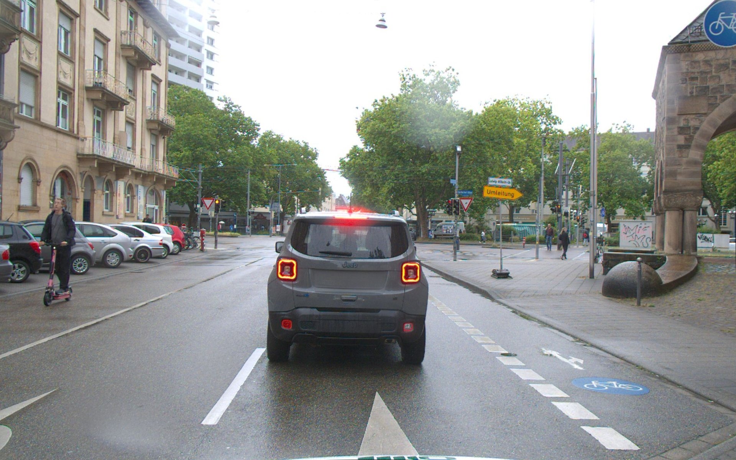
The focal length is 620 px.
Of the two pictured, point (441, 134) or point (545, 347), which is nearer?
point (545, 347)

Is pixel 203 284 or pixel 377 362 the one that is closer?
pixel 377 362

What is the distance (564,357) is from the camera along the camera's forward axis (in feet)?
25.4

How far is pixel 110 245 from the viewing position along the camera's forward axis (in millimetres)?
21574

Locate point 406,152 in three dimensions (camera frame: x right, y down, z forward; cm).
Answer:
(386, -837, 7403)

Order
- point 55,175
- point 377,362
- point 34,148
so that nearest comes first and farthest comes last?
point 377,362 < point 34,148 < point 55,175

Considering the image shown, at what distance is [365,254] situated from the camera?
6.46 metres

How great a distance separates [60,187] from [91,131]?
4273mm

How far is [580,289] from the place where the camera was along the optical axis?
14.9 metres

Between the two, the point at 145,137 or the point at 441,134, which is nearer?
the point at 145,137

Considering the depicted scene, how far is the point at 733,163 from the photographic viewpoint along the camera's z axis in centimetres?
6713

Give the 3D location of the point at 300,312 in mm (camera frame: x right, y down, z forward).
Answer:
(-756, 844, 6386)

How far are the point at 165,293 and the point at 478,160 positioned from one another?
201 feet

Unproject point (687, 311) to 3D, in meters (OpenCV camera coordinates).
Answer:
(5.78, 1.51, 11.42)

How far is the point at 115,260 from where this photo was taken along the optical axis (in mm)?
21699

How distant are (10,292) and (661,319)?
44.6 ft

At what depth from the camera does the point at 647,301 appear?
42.1 ft

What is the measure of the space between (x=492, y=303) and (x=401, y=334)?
23.8ft

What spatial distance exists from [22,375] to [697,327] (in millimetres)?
9404

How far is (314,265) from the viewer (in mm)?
6352

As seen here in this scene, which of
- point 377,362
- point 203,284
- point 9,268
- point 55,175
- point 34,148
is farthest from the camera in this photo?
point 55,175

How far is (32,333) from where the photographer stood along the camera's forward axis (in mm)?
8898

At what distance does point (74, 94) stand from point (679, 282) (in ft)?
97.5
